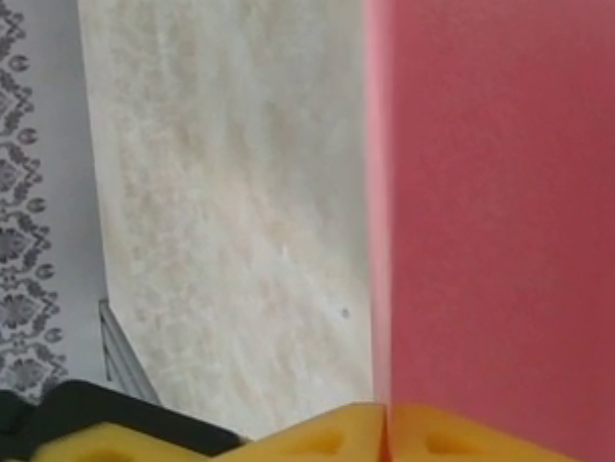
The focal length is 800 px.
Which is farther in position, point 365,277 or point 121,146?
point 121,146

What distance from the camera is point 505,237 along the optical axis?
0.13 m

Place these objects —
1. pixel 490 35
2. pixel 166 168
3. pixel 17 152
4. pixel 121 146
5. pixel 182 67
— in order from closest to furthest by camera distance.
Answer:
pixel 490 35
pixel 182 67
pixel 166 168
pixel 121 146
pixel 17 152

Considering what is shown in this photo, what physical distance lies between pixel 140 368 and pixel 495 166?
18.70 inches

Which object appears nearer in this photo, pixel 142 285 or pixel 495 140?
pixel 495 140

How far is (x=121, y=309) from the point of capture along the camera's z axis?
0.60 meters

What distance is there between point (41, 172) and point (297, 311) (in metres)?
0.44

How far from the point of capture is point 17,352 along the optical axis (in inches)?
27.68

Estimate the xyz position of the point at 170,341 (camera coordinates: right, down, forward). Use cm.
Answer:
(-7.5, 6.1, 46.3)

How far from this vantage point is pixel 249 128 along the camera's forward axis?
284 millimetres

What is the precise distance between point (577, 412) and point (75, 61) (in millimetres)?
573

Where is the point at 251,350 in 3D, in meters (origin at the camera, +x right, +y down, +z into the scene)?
(-0.022, 0.047, 0.329)

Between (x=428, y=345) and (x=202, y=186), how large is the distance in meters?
0.22

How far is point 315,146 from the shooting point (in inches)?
9.23

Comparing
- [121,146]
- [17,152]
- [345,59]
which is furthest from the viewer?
[17,152]

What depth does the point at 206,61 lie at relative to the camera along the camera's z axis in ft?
1.04

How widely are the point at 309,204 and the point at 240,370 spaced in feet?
0.40

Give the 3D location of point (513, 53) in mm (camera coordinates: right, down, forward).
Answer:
(34, -30, 128)

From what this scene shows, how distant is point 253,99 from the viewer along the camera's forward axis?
27.7cm

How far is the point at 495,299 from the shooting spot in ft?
0.45

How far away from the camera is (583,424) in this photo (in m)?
0.13

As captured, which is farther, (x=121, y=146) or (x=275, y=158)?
(x=121, y=146)

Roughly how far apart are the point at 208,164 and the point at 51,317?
41.3 centimetres
